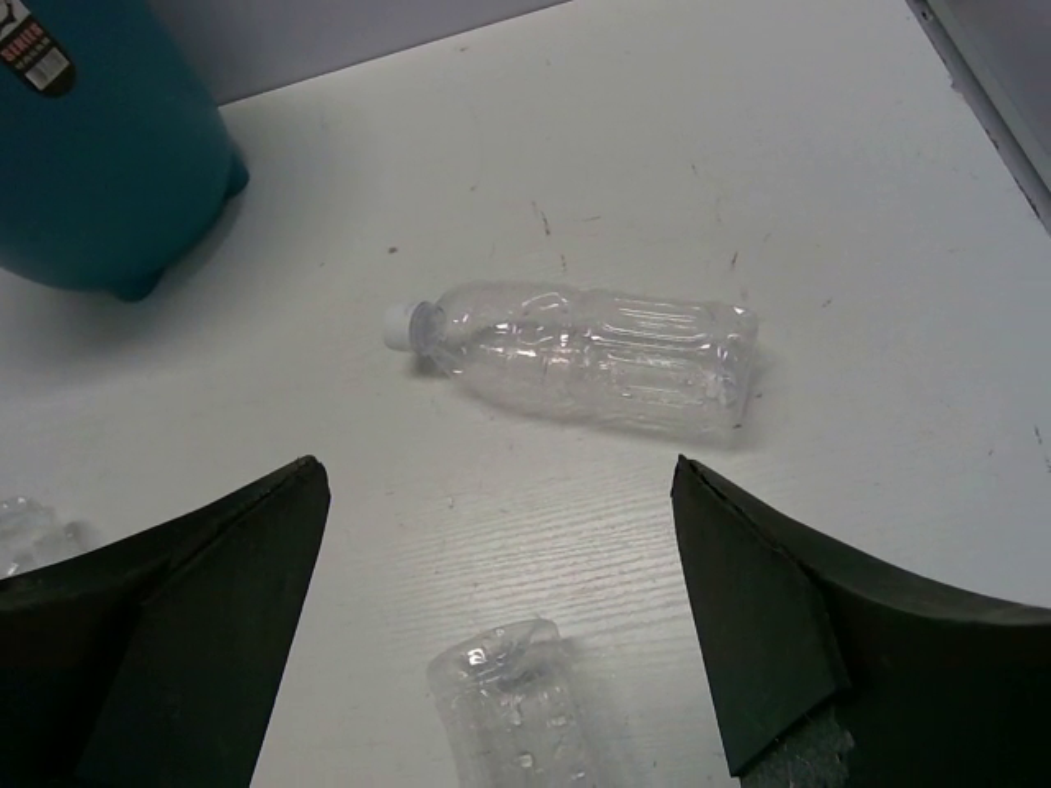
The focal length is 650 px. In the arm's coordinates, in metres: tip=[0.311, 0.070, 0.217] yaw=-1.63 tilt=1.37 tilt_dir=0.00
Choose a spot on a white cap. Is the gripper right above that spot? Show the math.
White cap: pixel (399, 316)
Where the gripper would land: (614, 615)
Offset right in the picture ≈ -0.111 m
Offset up in the picture ≈ 0.164 m
Picture right, in the arm's axes = (cos(yaw), sin(yaw)) = (cos(-1.63), sin(-1.63)) = (-0.059, -0.998)
Picture up, in the arm's axes = (-sin(yaw), cos(yaw)) = (0.998, -0.059)
Move = offset right * picture right + offset up * picture up = -0.111 * (-0.059, -0.998) + 0.164 * (0.998, -0.059) = (0.170, 0.101) m
New position = tip + move = (0.311, 0.070) + (0.170, 0.101) = (0.481, 0.171) m
Distance to move = sqrt(0.170^2 + 0.101^2) = 0.198 m
Lined up (within 0.02 m)? 0.198 >= 0.02, so no
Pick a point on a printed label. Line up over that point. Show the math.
Printed label: pixel (30, 53)
Where the gripper would land: (614, 615)
Offset right in the picture ≈ -0.277 m
Offset up in the picture ≈ 0.270 m
Picture right, in the arm's axes = (cos(yaw), sin(yaw)) = (cos(-1.63), sin(-1.63)) = (-0.059, -0.998)
Picture up, in the arm's axes = (-sin(yaw), cos(yaw)) = (0.998, -0.059)
Move = offset right * picture right + offset up * picture up = -0.277 * (-0.059, -0.998) + 0.270 * (0.998, -0.059) = (0.286, 0.261) m
New position = tip + move = (0.311, 0.070) + (0.286, 0.261) = (0.597, 0.331) m
Distance to move = sqrt(0.286^2 + 0.261^2) = 0.387 m
Lined up before moving (within 0.02 m)? 0.387 >= 0.02, so no
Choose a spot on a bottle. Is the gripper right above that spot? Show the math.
Bottle: pixel (611, 370)
Where the gripper would land: (614, 615)
Offset right in the picture ≈ 0.006 m
Offset up in the picture ≈ 0.137 m
Picture right, in the arm's axes = (cos(yaw), sin(yaw)) = (cos(-1.63), sin(-1.63)) = (-0.059, -0.998)
Picture up, in the arm's axes = (-sin(yaw), cos(yaw)) = (0.998, -0.059)
Move = offset right * picture right + offset up * picture up = 0.006 * (-0.059, -0.998) + 0.137 * (0.998, -0.059) = (0.136, -0.014) m
New position = tip + move = (0.311, 0.070) + (0.136, -0.014) = (0.447, 0.056) m
Distance to move = sqrt(0.136^2 + (-0.014)^2) = 0.137 m
Lined up (within 0.02 m)? 0.137 >= 0.02, so no
